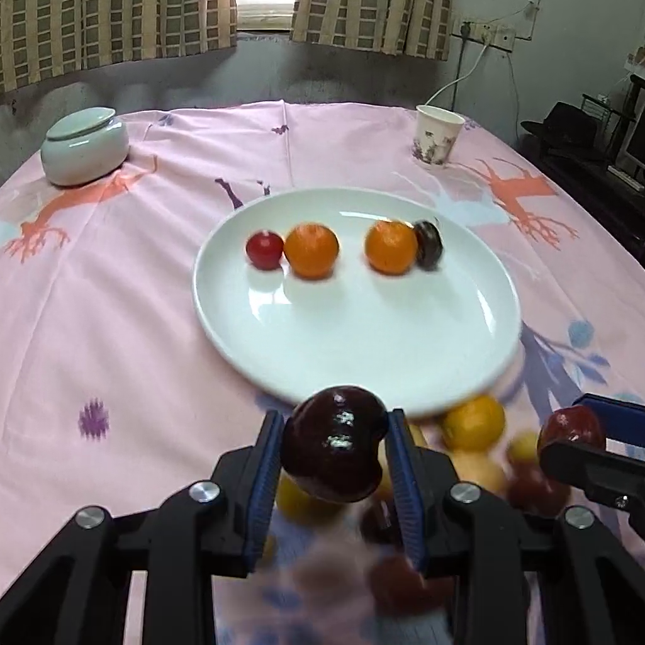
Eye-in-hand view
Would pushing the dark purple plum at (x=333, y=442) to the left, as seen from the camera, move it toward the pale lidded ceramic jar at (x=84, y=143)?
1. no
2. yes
2.
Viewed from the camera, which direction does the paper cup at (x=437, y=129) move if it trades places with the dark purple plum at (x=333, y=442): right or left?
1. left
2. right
1.
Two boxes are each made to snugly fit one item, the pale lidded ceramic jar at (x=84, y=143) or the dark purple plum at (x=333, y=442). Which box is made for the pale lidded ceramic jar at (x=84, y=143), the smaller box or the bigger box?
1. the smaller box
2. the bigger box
2.
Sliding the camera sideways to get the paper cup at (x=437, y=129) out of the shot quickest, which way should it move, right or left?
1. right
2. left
2.
